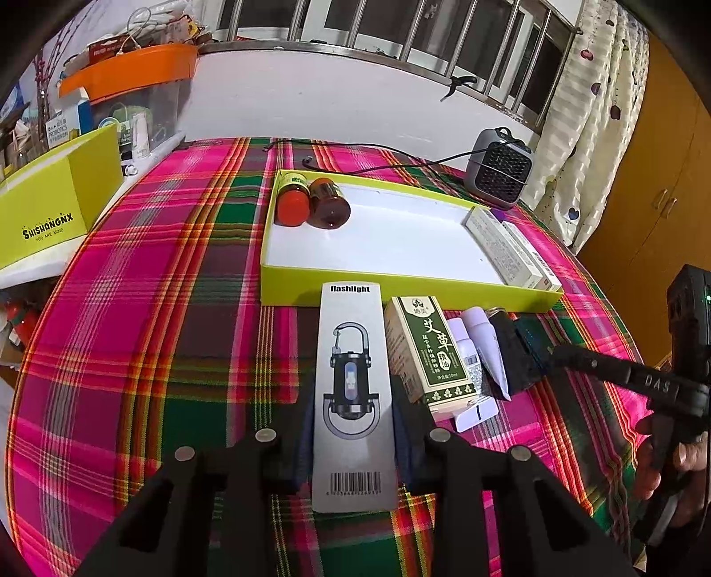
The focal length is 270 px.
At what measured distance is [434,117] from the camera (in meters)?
0.585

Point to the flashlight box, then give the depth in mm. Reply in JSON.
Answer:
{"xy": [353, 391], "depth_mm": 101}

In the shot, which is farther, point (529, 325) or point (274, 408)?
point (529, 325)

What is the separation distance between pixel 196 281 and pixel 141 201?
17.4 cm

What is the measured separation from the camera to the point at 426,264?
23.4cm

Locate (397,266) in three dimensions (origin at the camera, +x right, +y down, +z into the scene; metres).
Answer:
(0.038, -0.037, 0.223)

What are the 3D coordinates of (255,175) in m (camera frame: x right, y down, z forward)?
(-0.123, -0.174, 0.300)

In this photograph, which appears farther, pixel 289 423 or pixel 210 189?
pixel 210 189

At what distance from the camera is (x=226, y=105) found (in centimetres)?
45.0

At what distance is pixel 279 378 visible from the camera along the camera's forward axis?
0.143 m

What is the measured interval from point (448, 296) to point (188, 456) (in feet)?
0.595

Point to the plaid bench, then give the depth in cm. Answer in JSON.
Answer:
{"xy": [133, 275], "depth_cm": 16.1}

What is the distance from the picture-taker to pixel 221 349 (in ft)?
0.479

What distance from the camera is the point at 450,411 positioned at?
122 mm

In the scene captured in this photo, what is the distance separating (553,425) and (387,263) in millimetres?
192

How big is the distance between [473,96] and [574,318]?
2.274ft

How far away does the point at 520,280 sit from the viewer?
23.1 cm

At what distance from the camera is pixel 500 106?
56.8 cm

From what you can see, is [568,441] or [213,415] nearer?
[213,415]
